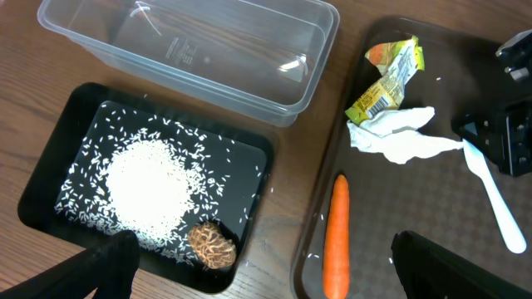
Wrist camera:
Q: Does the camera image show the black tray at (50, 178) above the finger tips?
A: Yes.
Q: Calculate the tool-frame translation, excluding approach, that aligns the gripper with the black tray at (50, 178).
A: Left 27.7 centimetres; down 11.0 centimetres.
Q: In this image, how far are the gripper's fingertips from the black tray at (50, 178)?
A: 37.0 centimetres.
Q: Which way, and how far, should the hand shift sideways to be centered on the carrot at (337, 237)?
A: Right 8.1 centimetres.
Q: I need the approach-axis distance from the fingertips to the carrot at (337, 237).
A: 16.7 centimetres.
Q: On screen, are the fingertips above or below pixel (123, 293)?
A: Above.
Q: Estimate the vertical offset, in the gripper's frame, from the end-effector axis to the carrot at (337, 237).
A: Down 15.7 centimetres.
